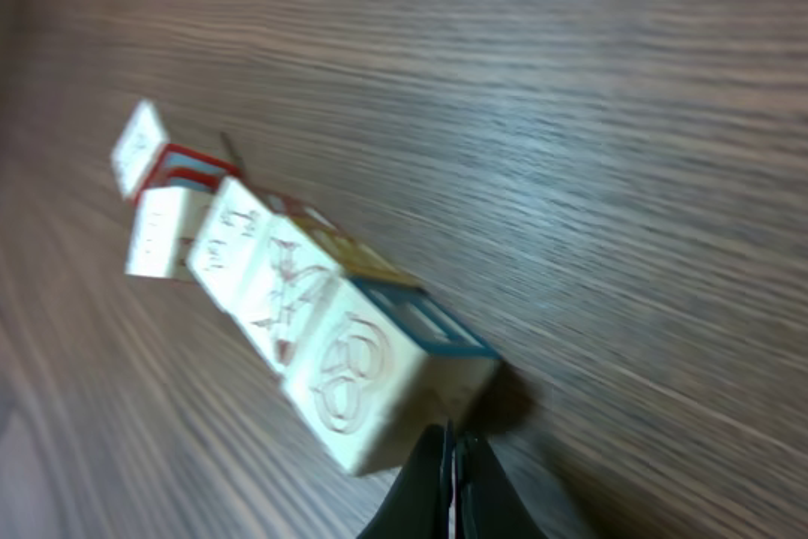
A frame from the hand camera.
Tell me whether the animal-marked cube at (x=392, y=369) is left or right of the end effector.
1. left
2. right
Answer: 1
Robot, how far up or down in your own frame do you need to shift to line up with the animal-marked cube at (x=392, y=369)? Roughly is fine.
Answer: 16 mm up.
At what distance from the camera does the animal-marked cube at (x=392, y=369) appear?
1. 16 mm
2. 51 mm
3. 92 mm
4. 29 mm
Answer: 3
